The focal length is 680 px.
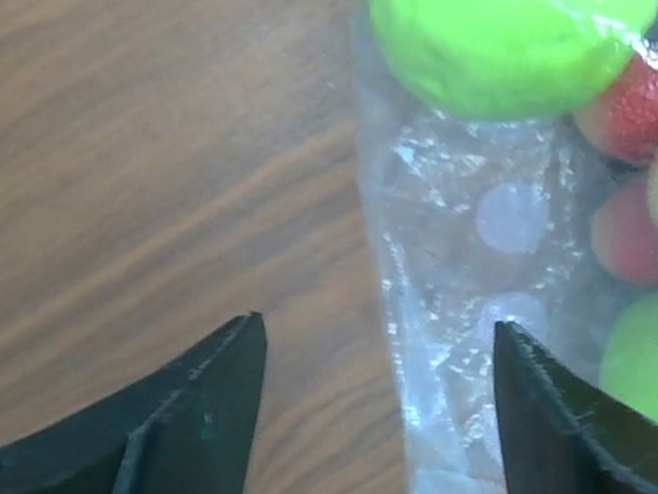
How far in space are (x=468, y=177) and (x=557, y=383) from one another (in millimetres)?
144

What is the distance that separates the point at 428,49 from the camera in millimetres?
171

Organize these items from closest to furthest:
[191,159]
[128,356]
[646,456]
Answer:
1. [646,456]
2. [191,159]
3. [128,356]

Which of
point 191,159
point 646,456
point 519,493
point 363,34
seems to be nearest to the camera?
point 646,456

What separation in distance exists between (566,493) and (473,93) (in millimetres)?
119

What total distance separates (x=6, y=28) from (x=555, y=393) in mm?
237

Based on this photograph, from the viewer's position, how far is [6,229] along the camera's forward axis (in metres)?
0.271

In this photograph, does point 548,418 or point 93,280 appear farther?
point 93,280

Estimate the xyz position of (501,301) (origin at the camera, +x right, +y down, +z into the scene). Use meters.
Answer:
(0.064, 0.020, 0.246)

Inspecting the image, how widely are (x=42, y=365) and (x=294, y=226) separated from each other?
0.116 m

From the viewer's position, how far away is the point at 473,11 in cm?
15.8

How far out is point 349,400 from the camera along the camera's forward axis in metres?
0.265

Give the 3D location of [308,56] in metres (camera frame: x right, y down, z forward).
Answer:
(-0.007, -0.067, 0.239)

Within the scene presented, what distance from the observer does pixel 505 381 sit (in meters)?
0.128

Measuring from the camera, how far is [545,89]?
0.169m

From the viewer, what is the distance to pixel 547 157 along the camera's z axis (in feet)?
0.761

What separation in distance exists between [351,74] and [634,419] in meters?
0.174

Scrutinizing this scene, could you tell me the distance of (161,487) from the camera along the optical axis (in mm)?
91

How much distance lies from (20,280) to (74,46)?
3.60 inches

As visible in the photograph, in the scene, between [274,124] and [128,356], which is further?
[128,356]

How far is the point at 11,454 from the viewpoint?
0.083 meters

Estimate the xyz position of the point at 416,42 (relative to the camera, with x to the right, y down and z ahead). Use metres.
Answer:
(0.022, -0.052, 0.171)
